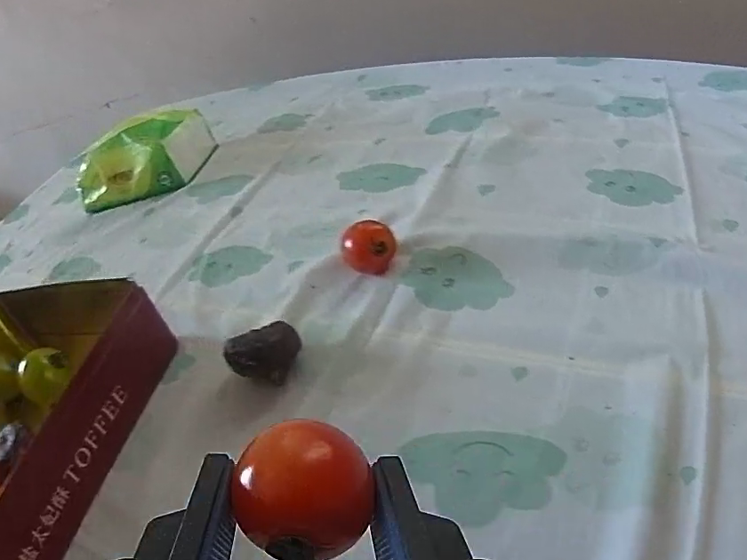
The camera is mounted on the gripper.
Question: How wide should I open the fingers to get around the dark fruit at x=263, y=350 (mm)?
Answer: It measures about 37 millimetres.

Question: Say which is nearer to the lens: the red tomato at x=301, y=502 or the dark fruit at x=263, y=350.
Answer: Closer: the red tomato

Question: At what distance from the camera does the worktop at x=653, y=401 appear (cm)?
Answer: The camera is 19.6 centimetres from the worktop at x=653, y=401.

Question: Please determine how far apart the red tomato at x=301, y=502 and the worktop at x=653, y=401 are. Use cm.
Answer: 17.5 centimetres or so.

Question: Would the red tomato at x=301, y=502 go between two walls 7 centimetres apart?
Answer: Yep

